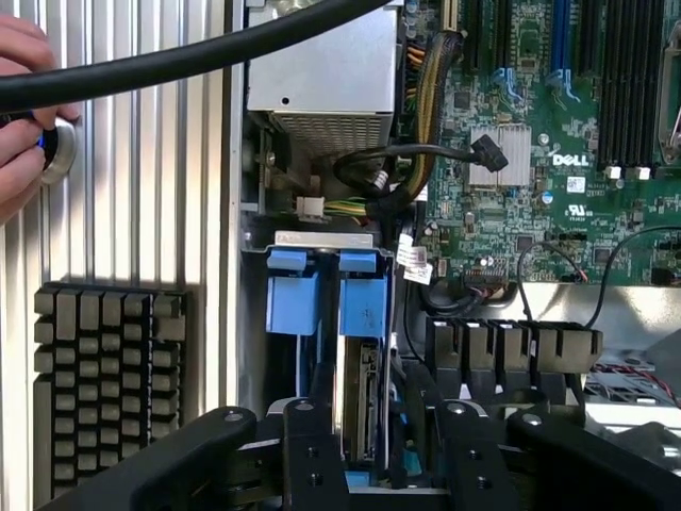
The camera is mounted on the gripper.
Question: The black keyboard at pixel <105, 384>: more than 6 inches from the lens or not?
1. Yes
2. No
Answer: 1

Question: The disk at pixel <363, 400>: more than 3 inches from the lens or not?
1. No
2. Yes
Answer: 2

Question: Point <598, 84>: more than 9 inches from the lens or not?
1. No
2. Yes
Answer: 2

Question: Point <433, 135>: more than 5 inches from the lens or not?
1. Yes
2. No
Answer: 1

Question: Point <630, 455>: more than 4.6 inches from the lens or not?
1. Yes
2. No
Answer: 2

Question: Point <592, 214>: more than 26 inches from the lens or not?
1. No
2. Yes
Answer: 1

